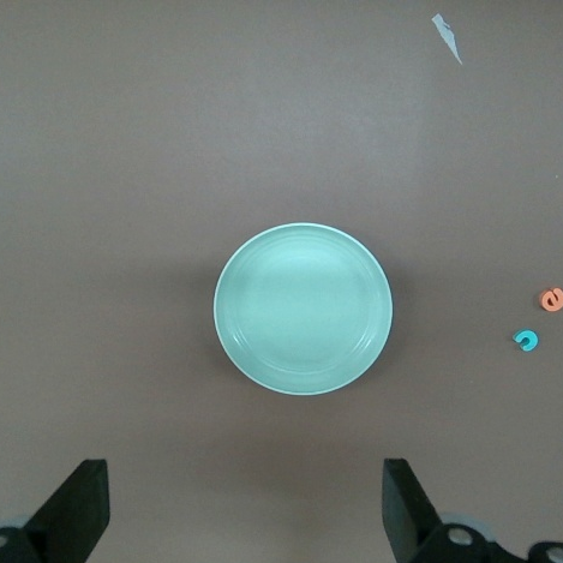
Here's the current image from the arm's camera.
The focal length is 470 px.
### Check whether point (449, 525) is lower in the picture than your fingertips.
Yes

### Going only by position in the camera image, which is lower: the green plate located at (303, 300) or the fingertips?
The fingertips

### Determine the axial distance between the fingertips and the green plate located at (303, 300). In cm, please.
Around 37.4cm

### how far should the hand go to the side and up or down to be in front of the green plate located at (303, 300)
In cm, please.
4.1cm right; 2.1cm up

